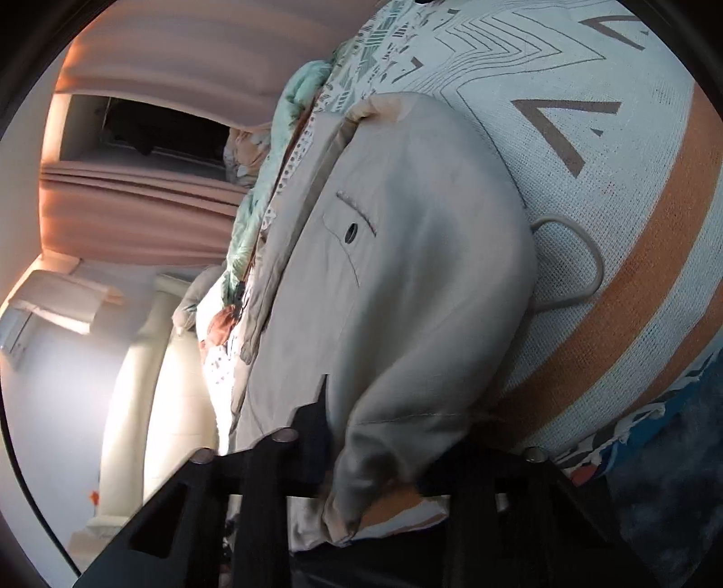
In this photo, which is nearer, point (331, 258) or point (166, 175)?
point (331, 258)

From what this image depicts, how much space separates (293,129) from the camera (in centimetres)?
91.0

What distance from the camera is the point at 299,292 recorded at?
273 millimetres

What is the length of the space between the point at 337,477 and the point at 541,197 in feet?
0.368

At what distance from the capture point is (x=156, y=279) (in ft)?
5.617

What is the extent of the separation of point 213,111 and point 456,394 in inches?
66.47

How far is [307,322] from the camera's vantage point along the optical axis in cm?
23.0

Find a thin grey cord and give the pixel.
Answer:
(600, 262)

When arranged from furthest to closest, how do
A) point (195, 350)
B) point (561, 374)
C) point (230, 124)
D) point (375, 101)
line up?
point (195, 350) → point (230, 124) → point (375, 101) → point (561, 374)

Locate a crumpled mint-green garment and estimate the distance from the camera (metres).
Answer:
(253, 217), 1.137 metres

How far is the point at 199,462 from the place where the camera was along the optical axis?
0.060 m

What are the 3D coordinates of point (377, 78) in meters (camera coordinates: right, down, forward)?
(0.016, -0.291, 0.257)

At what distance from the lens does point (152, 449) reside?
0.956m

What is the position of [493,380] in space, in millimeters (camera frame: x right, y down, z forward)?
(44, 23, 87)

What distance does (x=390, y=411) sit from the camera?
72 millimetres

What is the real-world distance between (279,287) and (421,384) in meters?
0.359

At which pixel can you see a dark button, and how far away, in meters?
[350, 233], 0.187 meters

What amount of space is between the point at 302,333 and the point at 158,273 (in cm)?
217.8

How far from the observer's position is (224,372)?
1112 mm

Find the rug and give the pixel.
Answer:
(632,190)

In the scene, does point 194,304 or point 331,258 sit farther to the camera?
point 194,304
